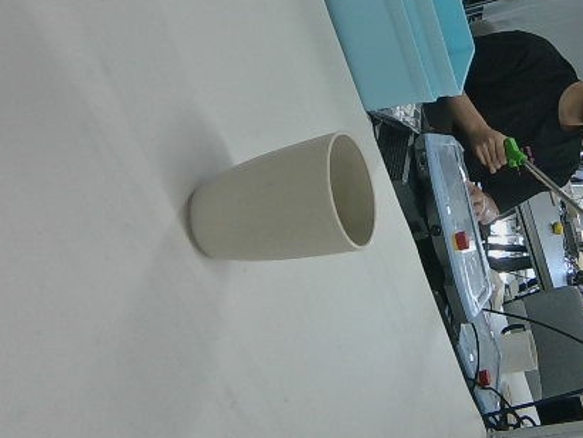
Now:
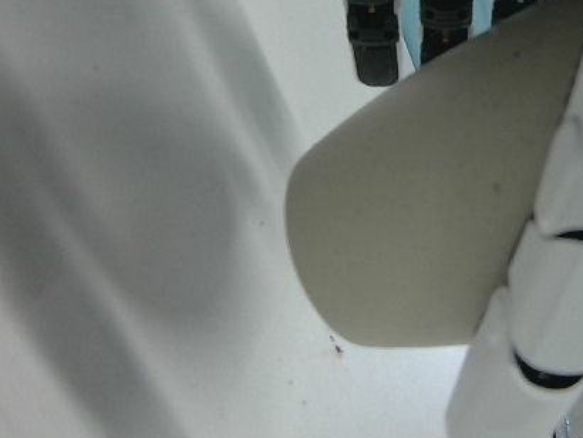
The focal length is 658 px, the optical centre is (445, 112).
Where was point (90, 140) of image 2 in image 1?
[155, 151]
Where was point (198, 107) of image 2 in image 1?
[199, 132]
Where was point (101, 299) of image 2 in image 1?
[159, 211]
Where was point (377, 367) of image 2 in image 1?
[292, 263]
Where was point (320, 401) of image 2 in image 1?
[254, 270]
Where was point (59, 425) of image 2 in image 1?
[145, 251]
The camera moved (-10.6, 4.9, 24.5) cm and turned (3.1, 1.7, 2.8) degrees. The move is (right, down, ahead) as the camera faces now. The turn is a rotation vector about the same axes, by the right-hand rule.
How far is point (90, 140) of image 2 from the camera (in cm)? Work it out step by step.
Same point in image 1: (155, 151)
Lens distortion: small
Without the rotation = (155, 151) rotated by (-3.1, -1.7, -2.8) degrees = (133, 203)
Shift in y = 203 − 140 = 63 px
Pixels from centre = 203 − 112 = 91 px
Depth = (focal length × move down − pixels from centre × move ahead) ÷ shift = (658 × 4.9 − 91 × 24.5) ÷ 63 = (3224.2 − 2229.5) ÷ 63 = 994.7 ÷ 63 = 15.8 cm
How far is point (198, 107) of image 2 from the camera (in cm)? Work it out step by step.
Same point in image 1: (199, 132)
Lens distortion: small
Without the rotation = (199, 132) rotated by (-3.1, -1.7, -2.8) degrees = (178, 181)
Shift in y = 181 − 107 = 74 px
Pixels from centre = 181 − 112 = 69 px
Depth = (focal length × move down − pixels from centre × move ahead) ÷ shift = (658 × 4.9 − 69 × 24.5) ÷ 74 = (3224.2 − 1690.5) ÷ 74 = 1533.7 ÷ 74 = 20.7 cm
